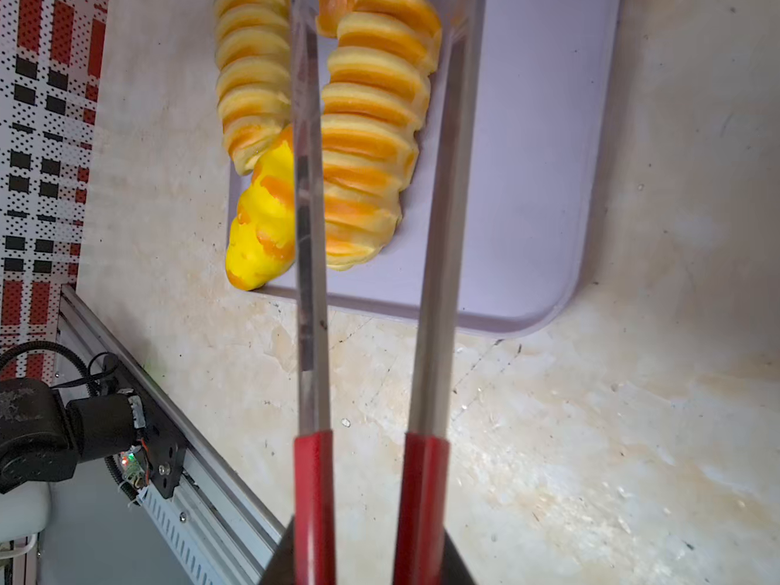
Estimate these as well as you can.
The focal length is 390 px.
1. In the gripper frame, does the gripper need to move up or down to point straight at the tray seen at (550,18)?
Up
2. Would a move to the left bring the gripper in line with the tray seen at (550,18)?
No
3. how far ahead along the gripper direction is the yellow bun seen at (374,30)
0.180 meters
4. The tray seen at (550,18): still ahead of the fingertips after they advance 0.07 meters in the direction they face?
Yes
